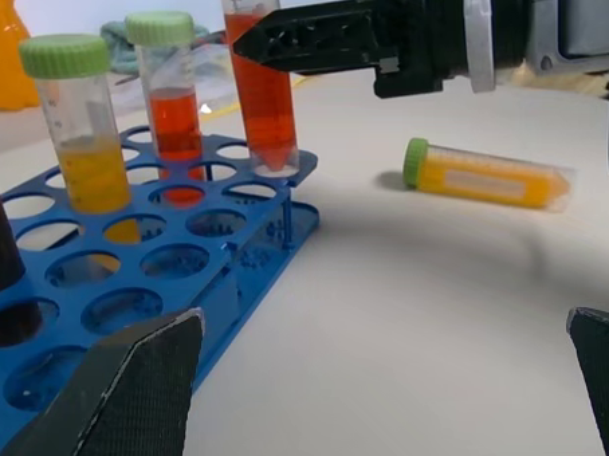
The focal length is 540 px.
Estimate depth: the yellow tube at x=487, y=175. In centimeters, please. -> It's about 37.7 centimeters away.
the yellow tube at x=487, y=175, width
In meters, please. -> Approximately 0.034 meters.
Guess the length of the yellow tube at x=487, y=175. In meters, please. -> around 0.118 meters
